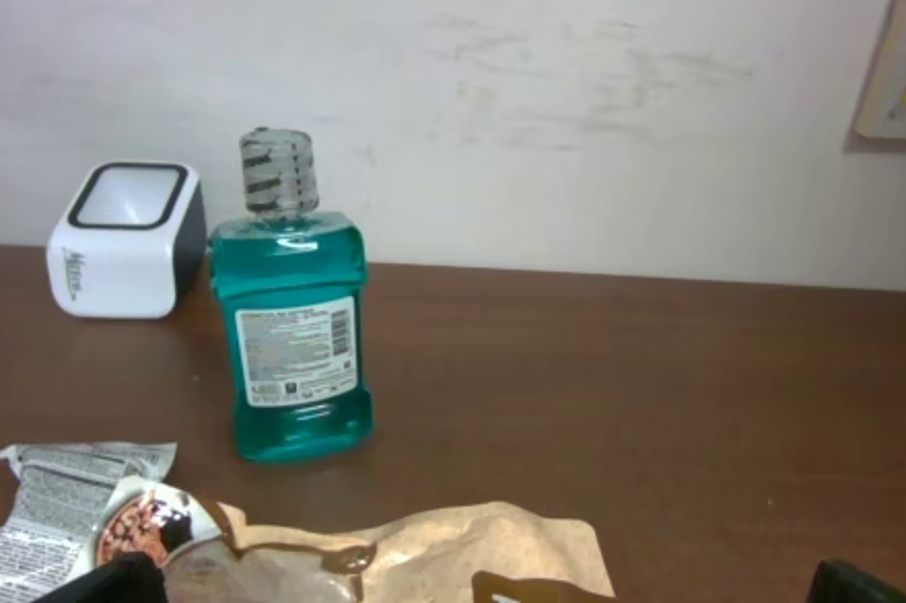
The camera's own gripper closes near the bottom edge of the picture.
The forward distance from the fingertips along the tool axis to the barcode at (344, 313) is 24.9 cm.
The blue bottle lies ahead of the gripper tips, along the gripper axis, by 23.3 cm.
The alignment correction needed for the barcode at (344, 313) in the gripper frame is 7.3 cm left and 5.7 cm down.
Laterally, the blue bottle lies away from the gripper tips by 9.3 cm left.
